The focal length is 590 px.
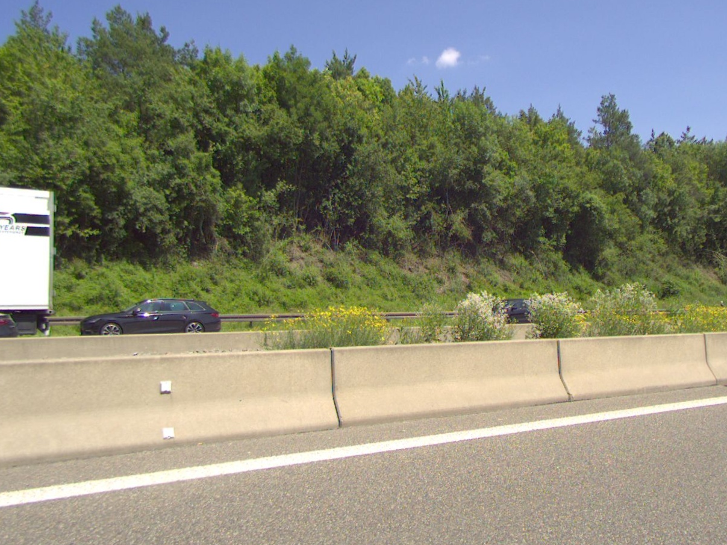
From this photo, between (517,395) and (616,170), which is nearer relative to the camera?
(517,395)

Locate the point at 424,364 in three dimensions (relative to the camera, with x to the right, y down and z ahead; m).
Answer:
(0.74, 1.07, 7.14)

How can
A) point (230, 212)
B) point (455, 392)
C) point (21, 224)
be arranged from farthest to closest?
point (230, 212) → point (21, 224) → point (455, 392)

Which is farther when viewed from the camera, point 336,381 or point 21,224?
point 21,224

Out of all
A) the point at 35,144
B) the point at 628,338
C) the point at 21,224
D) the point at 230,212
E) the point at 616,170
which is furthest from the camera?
the point at 616,170

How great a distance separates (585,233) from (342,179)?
2259 centimetres

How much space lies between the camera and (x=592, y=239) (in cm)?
4919

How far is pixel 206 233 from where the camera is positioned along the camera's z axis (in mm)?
36346

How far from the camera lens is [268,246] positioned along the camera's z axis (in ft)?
109

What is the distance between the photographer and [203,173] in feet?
106

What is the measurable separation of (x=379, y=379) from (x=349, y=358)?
44 centimetres

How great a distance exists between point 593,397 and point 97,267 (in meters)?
12.9

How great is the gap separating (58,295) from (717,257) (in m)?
60.4

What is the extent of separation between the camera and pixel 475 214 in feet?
148

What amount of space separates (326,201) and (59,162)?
16.3 metres

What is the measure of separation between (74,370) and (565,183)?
47.9 metres

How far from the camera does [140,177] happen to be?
33.0 metres

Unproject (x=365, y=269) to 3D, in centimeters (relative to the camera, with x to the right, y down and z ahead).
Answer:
(12, -18, 3808)

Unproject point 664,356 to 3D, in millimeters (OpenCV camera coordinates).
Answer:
(4859, 1309, 9401)

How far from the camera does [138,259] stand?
3222 centimetres

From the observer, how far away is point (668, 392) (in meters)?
8.34

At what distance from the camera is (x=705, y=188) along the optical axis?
202ft

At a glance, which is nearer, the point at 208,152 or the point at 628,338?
the point at 628,338
